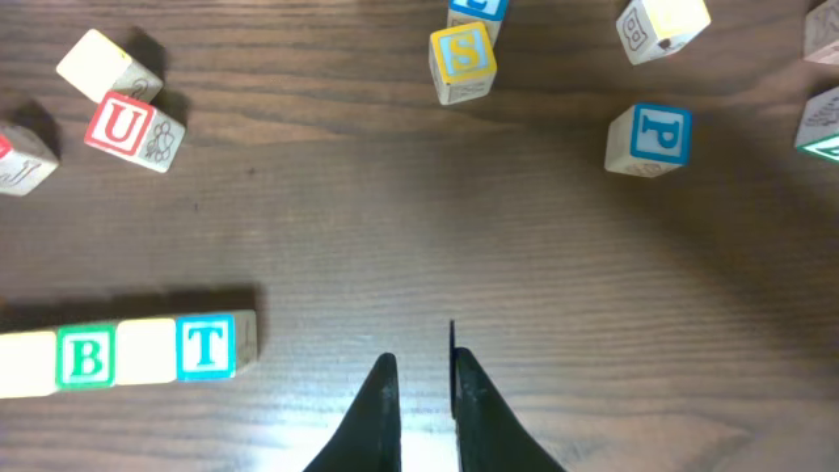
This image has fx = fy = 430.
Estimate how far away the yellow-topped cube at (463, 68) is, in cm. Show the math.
Actual size ≈ 3.8 cm
Opposite edges: (454, 28), (471, 98)
Size in pixels = √((471 − 454)² + (98 − 28)²) = 72 px
Distance from the camera = focal length × actual size ÷ size in pixels = 430 × 3.8 ÷ 72 = 22.7 cm
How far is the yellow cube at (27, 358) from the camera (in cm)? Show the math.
Actual size ≈ 3.1 cm
Opposite edges: (27, 334), (28, 397)
Size in pixels = √((28 − 27)² + (397 − 334)²) = 63 px
Distance from the camera = focal length × actual size ÷ size in pixels = 430 × 3.1 ÷ 63 = 21.2 cm
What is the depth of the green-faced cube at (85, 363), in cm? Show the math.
Actual size ≈ 3.1 cm
Opposite edges: (85, 325), (85, 388)
Size in pixels = 388 − 325 = 63 px
Distance from the camera = focal length × actual size ÷ size in pixels = 430 × 3.1 ÷ 63 = 21.2 cm
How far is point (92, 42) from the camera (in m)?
0.225
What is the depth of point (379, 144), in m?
0.249
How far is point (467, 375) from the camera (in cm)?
7.9
